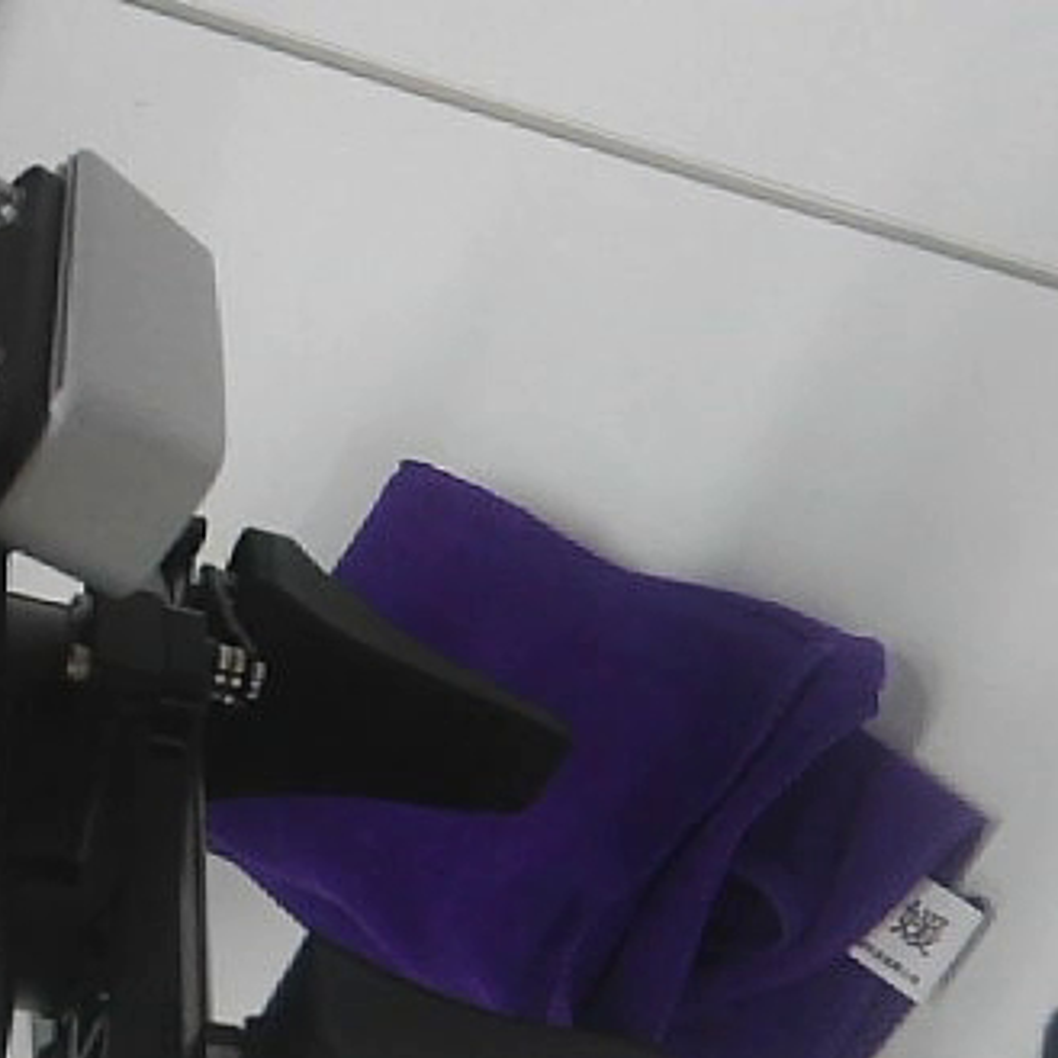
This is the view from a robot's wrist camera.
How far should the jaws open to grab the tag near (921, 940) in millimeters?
18 mm
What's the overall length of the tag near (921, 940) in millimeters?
25 mm
